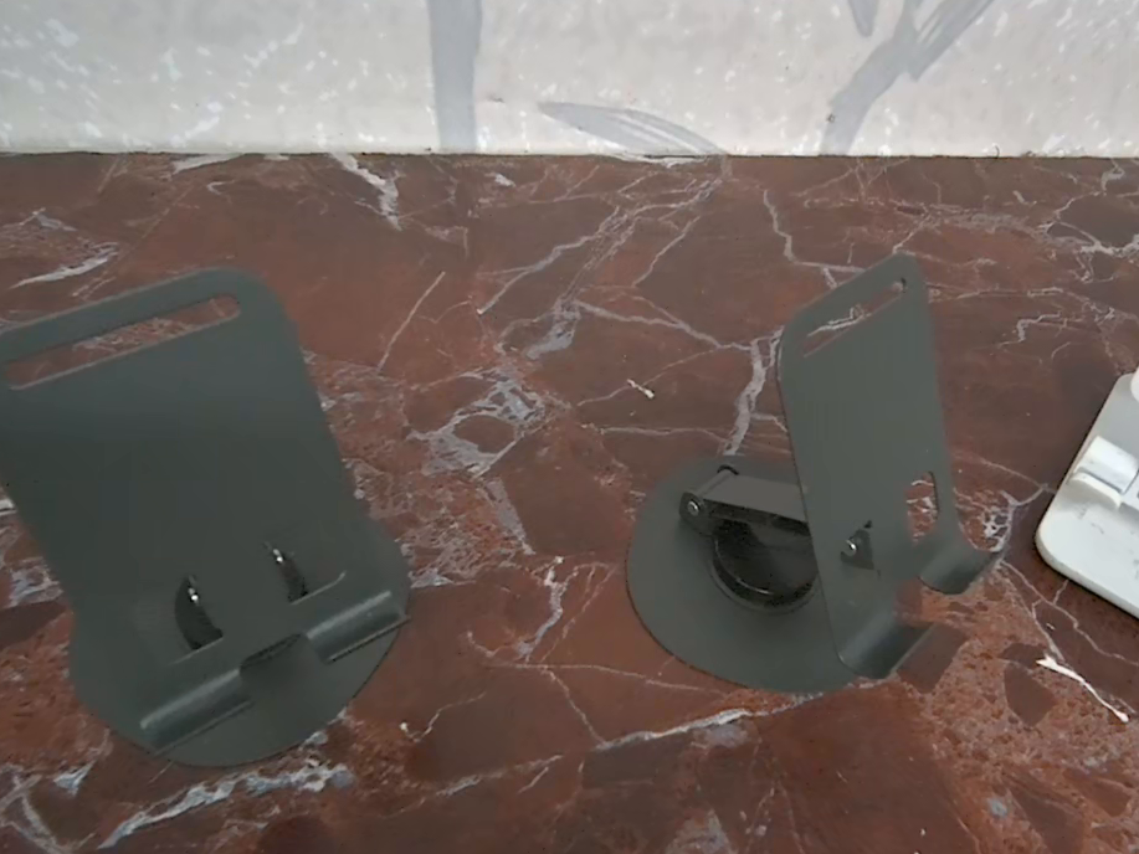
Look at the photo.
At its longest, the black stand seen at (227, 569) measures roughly 11 centimetres.
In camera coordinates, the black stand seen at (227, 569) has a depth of 18 centimetres.
